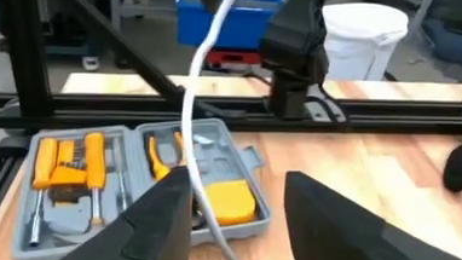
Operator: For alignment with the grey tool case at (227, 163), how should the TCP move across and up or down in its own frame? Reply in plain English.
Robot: Move 2 cm to the right and 17 cm down.
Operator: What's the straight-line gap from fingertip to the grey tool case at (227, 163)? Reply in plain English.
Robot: About 38 cm.
